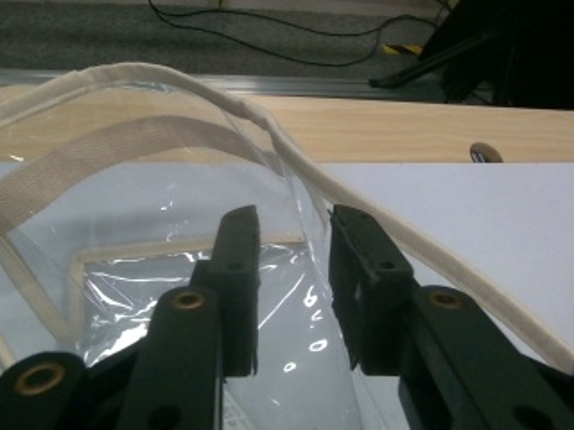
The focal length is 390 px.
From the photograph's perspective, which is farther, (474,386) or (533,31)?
(533,31)

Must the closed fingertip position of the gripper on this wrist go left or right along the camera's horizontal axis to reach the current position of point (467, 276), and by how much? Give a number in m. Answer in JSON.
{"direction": "right", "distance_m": 0.058}

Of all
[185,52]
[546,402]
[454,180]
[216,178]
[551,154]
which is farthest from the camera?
[185,52]

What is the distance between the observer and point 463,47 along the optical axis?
55.21 inches

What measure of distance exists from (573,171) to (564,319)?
0.692 feet

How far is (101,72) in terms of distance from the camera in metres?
0.194

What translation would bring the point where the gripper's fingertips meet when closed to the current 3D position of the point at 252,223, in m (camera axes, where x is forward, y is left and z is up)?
(-0.014, 0.010, 0.005)

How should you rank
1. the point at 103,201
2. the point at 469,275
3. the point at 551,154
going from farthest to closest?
the point at 551,154
the point at 103,201
the point at 469,275

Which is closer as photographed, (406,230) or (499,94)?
(406,230)

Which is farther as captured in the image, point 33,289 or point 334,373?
point 334,373

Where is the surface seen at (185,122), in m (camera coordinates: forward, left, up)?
(0.228, 0.061, 0.055)

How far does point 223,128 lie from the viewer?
223 millimetres

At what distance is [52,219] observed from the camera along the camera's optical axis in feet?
0.941

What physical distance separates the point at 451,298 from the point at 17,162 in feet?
1.206

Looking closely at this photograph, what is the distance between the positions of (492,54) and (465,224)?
1.297 metres

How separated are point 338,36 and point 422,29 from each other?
0.445 m

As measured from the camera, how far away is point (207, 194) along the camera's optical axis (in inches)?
13.41

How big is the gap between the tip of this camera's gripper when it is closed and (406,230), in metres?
0.046

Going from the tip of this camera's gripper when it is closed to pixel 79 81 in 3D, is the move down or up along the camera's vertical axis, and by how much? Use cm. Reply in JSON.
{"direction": "up", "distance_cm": 7.7}

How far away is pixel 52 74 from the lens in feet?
3.616

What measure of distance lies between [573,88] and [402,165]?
3.811 feet

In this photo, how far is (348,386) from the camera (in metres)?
0.308

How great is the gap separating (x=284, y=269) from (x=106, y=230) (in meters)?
0.149

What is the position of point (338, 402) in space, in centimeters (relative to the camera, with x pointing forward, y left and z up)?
(30.1, -3.8, -14.4)

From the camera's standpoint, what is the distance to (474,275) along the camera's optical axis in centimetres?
13.1

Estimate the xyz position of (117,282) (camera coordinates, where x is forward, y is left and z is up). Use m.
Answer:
(0.284, 0.128, -0.051)

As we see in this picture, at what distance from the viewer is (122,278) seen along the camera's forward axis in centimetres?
28.6
